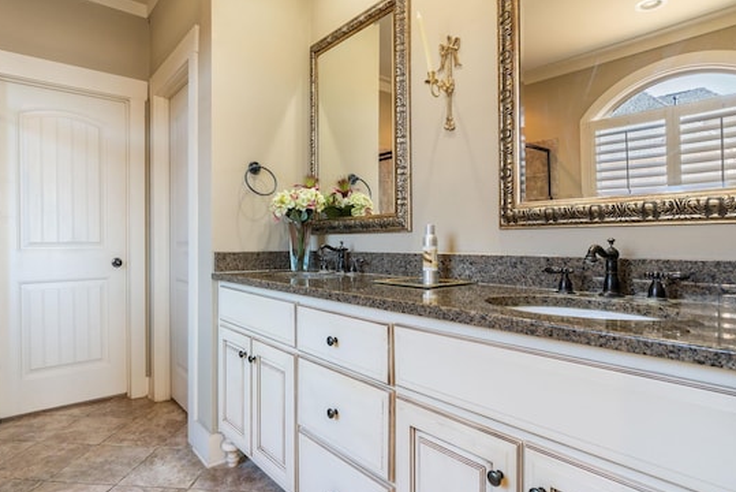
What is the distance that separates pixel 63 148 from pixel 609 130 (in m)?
2.94

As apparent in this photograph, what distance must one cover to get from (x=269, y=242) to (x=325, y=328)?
3.19 ft

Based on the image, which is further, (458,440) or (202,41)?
(202,41)

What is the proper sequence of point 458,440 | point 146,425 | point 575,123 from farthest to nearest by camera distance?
point 146,425 > point 575,123 > point 458,440

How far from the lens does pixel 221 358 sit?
198 cm

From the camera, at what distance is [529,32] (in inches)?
55.6

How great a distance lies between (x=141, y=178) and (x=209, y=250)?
1.24 metres

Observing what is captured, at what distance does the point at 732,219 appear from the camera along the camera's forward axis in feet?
3.47

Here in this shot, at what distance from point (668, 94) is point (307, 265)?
162cm

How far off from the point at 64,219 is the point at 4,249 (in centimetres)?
34

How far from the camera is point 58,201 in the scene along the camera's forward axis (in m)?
2.58

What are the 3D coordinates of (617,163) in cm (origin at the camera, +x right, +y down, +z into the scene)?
(71, -24, 125)

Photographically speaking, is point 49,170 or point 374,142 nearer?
point 374,142

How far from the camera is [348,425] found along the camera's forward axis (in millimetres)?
1272

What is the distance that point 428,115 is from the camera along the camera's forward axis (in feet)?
5.67

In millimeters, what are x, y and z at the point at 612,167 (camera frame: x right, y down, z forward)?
(704, -228, 1265)

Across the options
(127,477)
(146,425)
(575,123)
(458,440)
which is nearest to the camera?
(458,440)

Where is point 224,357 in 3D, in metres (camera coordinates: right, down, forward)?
(-0.66, 0.51, 1.95)

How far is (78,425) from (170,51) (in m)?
2.23

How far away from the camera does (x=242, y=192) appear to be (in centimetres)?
209

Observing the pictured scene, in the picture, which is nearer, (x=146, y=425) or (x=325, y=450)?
(x=325, y=450)

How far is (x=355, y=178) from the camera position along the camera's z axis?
2075 mm

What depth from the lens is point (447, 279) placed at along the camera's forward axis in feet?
5.32
